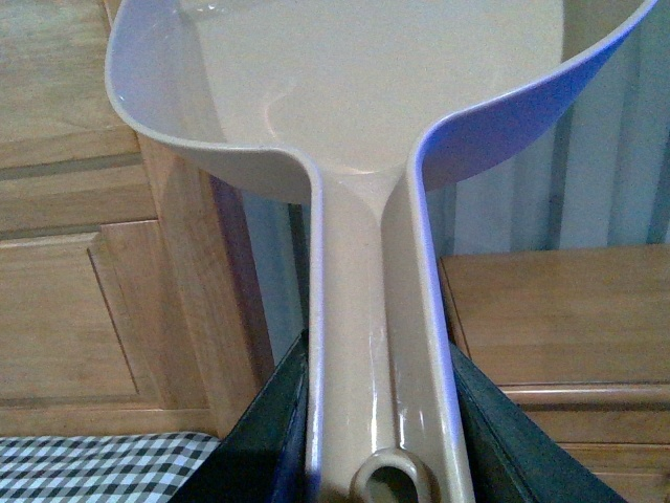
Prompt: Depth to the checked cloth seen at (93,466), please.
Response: 43.7 cm

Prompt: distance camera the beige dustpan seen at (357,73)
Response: 19.2 cm

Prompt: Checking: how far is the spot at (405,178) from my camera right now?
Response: 9.7 cm

